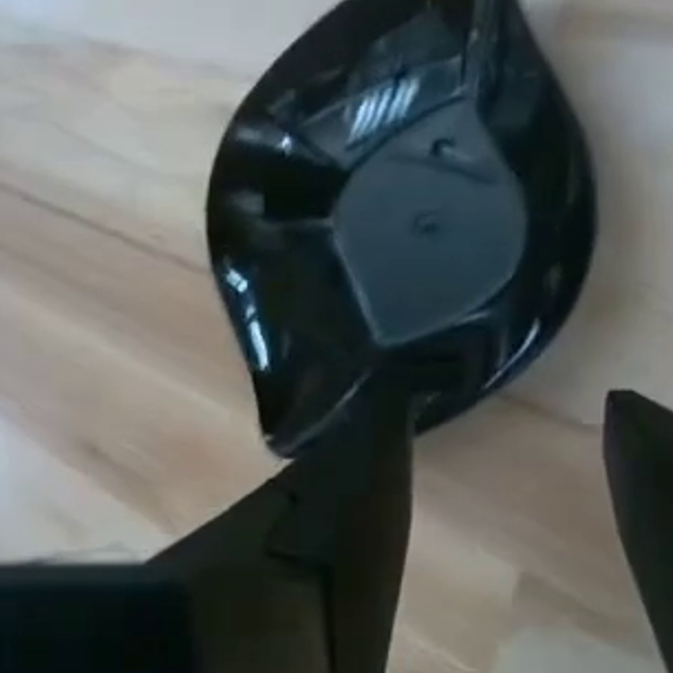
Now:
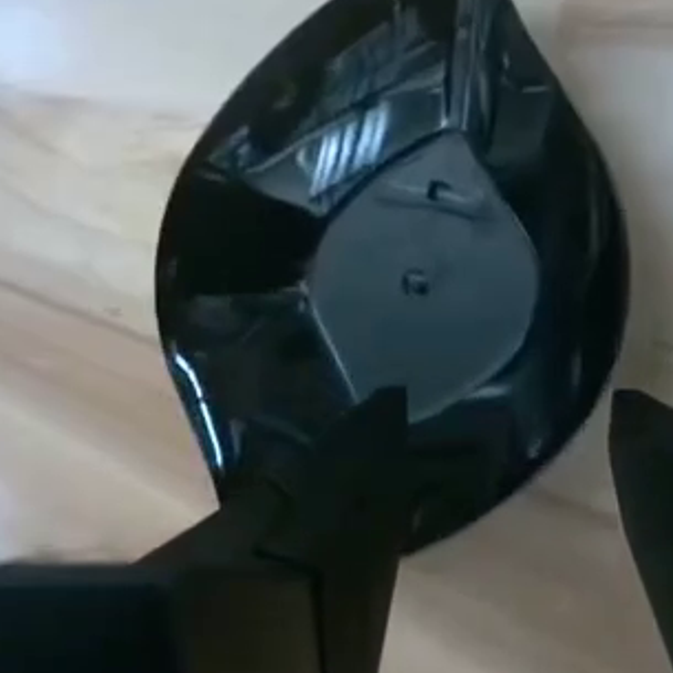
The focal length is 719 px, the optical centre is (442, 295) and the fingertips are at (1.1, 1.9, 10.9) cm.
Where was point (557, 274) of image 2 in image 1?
[539, 218]
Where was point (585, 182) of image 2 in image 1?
[569, 147]
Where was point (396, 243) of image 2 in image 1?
[407, 191]
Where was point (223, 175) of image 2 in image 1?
[279, 125]
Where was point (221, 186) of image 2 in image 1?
[271, 134]
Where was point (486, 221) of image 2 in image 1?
[484, 175]
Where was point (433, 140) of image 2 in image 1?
[450, 103]
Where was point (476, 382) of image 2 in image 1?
[466, 310]
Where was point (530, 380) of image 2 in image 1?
[509, 306]
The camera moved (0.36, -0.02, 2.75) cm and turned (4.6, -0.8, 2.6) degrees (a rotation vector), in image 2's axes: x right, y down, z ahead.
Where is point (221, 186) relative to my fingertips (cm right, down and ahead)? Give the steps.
Match in image 1: (271, 134)
Lens distortion: small
With the camera's turn undone = (271, 134) rotated by (-4.6, 0.8, -2.6) degrees = (278, 202)
Parallax in x = 278 - 221 = 57 px
Pixels from centre = 278 - 442 = -164 px
Depth = (focal length * move right - pixels from centre * move ahead) / parallax = (719 * 0.36 - (-164) * 2.75) / 57 = (258.84 - (-451)) / 57 = 709.84 / 57 = 12.5 cm
Right of the camera = (x - centre x) * depth / focal length = (221 - 442) * 12.5 / 719 = -3.8 cm
Down from the camera = (y - centre y) * depth / focal length = (186 - 295) * 12.5 / 719 = -1.9 cm
From the fingertips = (right, down, depth) - fingertips = (-3.8, -1.9, 12.5) - (1.1, 1.9, 10.9) = (-4.9, -3.8, 1.6) cm
Between the fingers? no
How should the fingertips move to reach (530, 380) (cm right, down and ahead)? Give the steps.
Match in image 1: (509, 306)
Lens distortion: small
With the camera's turn undone = (509, 306) rotated by (-4.6, 0.8, -2.6) degrees = (521, 361)
Parallax in y = 361 - 380 = -19 px
Pixels from centre = 361 - 295 = 66 px
Depth = (focal length * move down - pixels from centre * move ahead) / parallax = (719 * (-0.02) - 66 * 2.75) / (-19) = (-14.38 - 181.5) / (-19) = -195.88 / (-19) = 10.3 cm
Right of the camera = (x - centre x) * depth / focal length = (530 - 442) * 10.3 / 719 = 1.3 cm
Down from the camera = (y - centre y) * depth / focal length = (380 - 295) * 10.3 / 719 = 1.2 cm
From the fingertips = (right, down, depth) - fingertips = (1.3, 1.2, 10.3) - (1.1, 1.9, 10.9) = (0.2, -0.7, -0.6) cm
Between the fingers? yes
